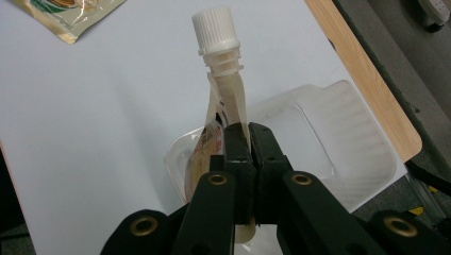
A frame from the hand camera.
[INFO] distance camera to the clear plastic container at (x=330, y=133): 32.8 centimeters
